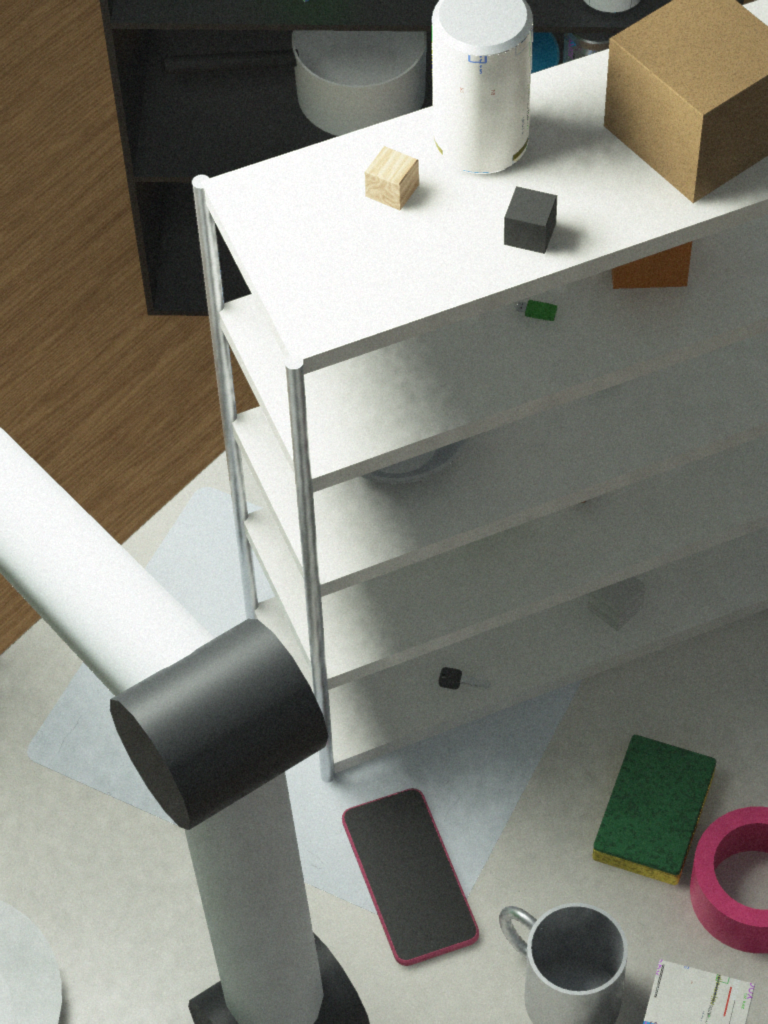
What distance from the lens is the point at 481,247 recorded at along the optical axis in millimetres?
1729

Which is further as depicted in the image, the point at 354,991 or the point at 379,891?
the point at 379,891

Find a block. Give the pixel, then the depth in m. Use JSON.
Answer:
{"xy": [530, 219], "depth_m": 1.704}

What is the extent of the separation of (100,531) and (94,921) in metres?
0.483

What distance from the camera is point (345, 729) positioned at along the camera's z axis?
2139 millimetres

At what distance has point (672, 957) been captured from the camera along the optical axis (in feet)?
6.674

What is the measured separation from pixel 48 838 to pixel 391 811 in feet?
0.926

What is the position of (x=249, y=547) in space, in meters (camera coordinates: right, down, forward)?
(-0.112, 0.029, 2.131)

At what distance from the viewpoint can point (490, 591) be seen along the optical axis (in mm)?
2053

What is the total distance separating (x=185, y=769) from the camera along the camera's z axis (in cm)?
151.5

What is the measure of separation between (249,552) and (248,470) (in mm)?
192

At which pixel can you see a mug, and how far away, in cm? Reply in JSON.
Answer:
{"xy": [570, 963], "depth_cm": 202.9}

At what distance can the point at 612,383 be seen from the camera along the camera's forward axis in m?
1.848

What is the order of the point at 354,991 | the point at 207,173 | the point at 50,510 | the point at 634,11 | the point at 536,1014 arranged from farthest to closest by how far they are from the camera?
the point at 207,173 > the point at 634,11 > the point at 536,1014 > the point at 354,991 > the point at 50,510

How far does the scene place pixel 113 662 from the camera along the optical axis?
1.601 metres

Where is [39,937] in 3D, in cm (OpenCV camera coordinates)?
(-27.2, 33.6, 202.9)

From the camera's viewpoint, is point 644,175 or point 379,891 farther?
point 379,891

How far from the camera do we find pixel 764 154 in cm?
176.5

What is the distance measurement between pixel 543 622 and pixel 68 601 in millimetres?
646
